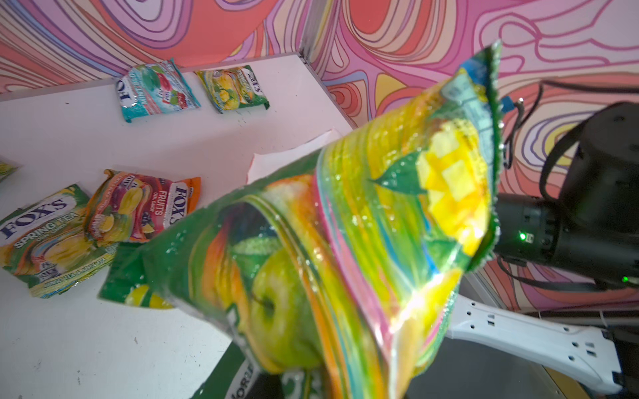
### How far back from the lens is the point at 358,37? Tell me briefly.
Around 65.0 cm.

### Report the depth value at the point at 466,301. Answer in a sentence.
That's 37.2 cm.

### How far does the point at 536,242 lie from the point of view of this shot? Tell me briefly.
Looks like 18.6 cm.

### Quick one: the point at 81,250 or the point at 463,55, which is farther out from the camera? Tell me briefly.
Probably the point at 463,55.

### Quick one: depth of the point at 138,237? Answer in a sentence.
I'd estimate 37.9 cm.

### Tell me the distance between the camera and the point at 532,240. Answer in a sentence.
Its depth is about 18.7 cm.

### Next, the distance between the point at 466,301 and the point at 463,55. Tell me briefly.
Straight line: 46.4 cm.

